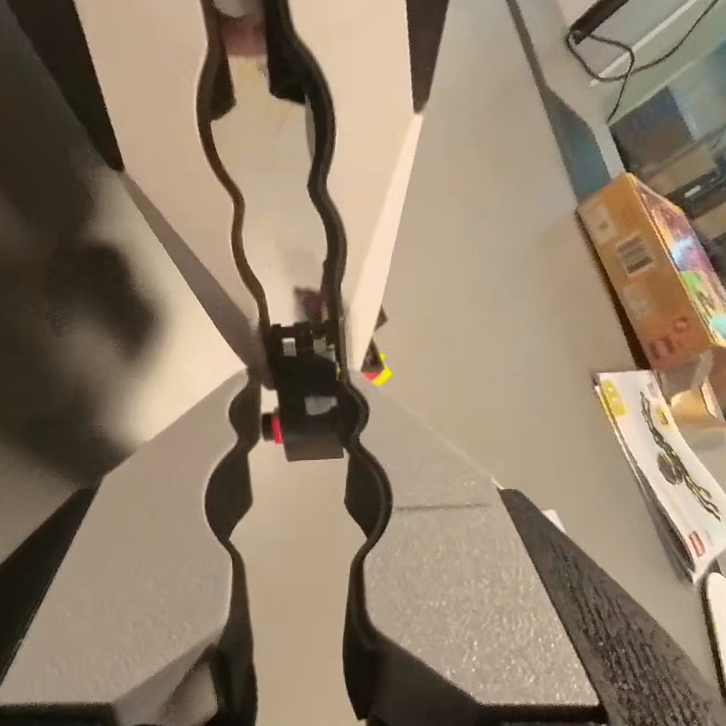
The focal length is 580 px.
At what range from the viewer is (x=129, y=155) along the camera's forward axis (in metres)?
0.127

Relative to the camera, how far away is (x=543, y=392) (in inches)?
13.66

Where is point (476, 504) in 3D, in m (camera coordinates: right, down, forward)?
(0.018, 0.023, 0.093)

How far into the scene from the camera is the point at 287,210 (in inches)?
10.01

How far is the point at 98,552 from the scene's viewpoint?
0.077 metres

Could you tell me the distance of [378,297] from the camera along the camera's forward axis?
15.3 cm

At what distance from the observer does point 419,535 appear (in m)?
0.085

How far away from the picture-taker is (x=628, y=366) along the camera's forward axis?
1.517 feet

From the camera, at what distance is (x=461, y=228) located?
364mm

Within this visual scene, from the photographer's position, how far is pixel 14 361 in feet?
0.467
